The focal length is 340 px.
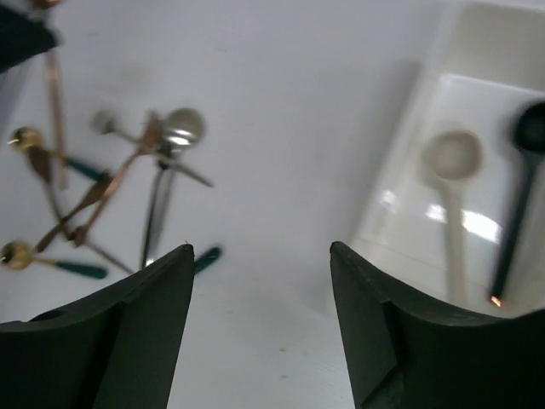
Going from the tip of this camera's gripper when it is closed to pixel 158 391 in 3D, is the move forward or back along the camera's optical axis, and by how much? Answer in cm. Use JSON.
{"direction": "back", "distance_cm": 4.6}

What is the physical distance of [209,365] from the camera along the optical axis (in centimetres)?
37.3

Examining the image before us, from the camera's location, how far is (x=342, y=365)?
332mm

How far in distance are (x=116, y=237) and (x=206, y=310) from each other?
6.19 inches

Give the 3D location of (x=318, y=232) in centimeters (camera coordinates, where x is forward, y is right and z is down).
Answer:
(35.4, 4.7, 2.6)

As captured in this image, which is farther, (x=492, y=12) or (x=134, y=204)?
(x=134, y=204)

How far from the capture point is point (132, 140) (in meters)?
0.44

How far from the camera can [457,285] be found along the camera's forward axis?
0.996ft

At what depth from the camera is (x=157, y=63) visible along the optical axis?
1.461 ft

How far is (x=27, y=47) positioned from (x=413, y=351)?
1.120 feet

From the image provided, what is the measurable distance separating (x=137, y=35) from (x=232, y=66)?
0.16m

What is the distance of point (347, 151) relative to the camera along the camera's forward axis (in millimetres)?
355

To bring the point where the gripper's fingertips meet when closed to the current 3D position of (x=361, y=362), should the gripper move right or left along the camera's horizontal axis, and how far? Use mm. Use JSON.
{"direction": "right", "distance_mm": 31}

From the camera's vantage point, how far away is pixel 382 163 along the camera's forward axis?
13.47 inches

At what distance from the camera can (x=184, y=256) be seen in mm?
132

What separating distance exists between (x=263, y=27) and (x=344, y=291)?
37.6 centimetres

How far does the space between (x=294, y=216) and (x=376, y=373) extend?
28.1 centimetres

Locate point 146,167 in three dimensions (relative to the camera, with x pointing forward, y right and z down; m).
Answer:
(0.430, -0.163, -0.051)

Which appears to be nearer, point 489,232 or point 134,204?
point 489,232

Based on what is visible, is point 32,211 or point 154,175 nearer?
point 154,175

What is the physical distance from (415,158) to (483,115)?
72 millimetres

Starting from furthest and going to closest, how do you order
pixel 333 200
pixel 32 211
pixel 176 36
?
pixel 32 211 → pixel 176 36 → pixel 333 200

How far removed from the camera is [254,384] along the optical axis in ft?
1.17

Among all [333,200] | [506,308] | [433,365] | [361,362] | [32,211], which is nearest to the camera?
[433,365]

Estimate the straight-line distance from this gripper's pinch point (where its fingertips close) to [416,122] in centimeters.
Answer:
20.9

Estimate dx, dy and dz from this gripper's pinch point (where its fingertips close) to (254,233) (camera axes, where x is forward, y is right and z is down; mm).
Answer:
(226, -17, 11)

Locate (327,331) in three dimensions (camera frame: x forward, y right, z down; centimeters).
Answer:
(34.0, 5.4, 12.5)
